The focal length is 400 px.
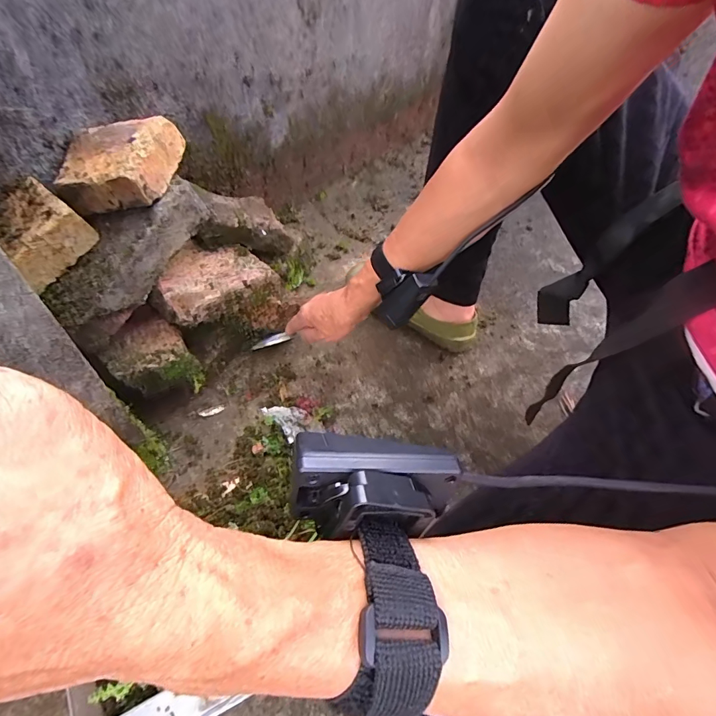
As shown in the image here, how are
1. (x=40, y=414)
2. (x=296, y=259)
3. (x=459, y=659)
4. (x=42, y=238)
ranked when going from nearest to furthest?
(x=40, y=414) < (x=459, y=659) < (x=42, y=238) < (x=296, y=259)

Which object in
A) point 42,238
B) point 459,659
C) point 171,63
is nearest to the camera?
point 459,659

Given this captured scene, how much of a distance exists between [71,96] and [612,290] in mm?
611

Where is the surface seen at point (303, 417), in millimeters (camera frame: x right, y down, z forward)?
(-70, 78, 525)

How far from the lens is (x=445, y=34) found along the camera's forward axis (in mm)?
1014

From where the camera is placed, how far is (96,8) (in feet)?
1.445

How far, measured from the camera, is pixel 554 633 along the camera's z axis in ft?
0.431

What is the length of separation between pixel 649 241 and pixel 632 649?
0.305 metres

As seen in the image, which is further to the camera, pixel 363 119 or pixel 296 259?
pixel 363 119

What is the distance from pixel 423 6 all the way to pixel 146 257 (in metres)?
0.910

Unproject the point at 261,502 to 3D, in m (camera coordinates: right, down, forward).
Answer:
(-0.106, 0.159, 0.442)

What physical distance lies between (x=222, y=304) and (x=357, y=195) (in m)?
0.562

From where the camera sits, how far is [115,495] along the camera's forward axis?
0.106 metres

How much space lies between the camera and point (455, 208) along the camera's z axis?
36.4cm

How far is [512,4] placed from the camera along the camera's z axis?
1.214 ft

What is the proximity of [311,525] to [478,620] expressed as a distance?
0.310 meters

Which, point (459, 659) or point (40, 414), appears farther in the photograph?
point (459, 659)

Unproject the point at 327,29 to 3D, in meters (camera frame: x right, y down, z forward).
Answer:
(-0.055, -0.595, 0.731)

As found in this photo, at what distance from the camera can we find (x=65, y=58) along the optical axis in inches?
17.39

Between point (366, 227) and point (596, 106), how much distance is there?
24.73 inches

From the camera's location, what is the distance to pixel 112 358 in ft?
1.561

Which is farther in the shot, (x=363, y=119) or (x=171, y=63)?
(x=363, y=119)

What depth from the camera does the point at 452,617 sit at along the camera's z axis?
12.9cm
